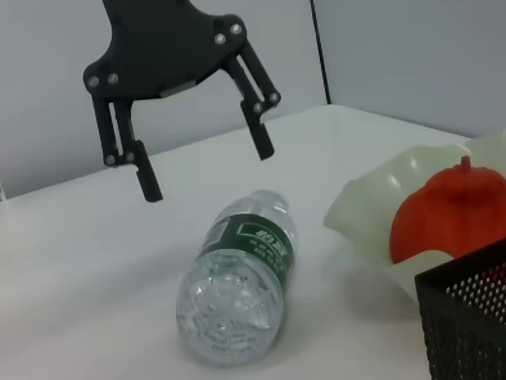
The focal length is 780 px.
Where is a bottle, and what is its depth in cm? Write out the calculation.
Location: (239, 286)
Endpoints: (187, 270), (287, 285)
Size in pixels = √((287 − 187)² + (285 − 270)²) = 101 px
Actual size ≈ 5.8 cm
Depth = focal length × actual size / size in pixels = 780 × 5.8 / 101 = 44.8 cm
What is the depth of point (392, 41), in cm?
83.4
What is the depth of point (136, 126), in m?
0.91
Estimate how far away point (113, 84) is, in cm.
40.4
